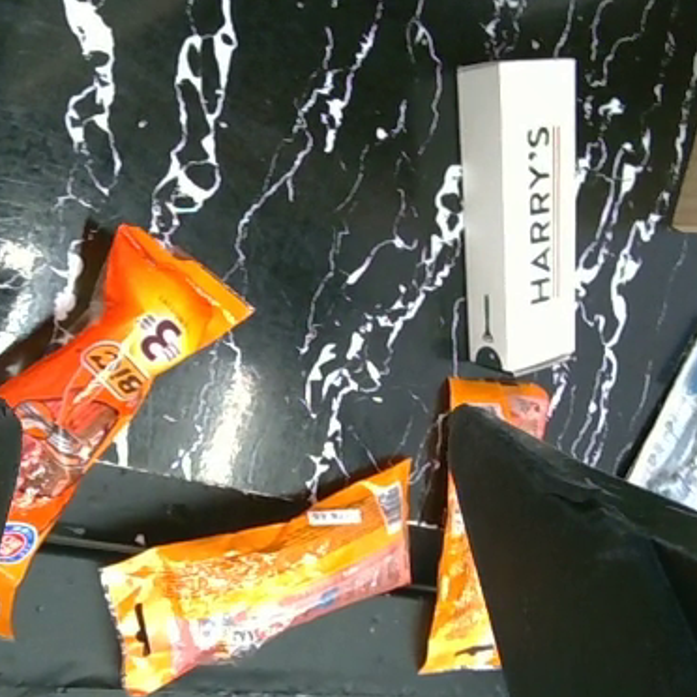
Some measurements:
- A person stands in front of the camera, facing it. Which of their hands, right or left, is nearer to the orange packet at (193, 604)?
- Right
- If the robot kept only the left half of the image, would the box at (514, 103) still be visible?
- No
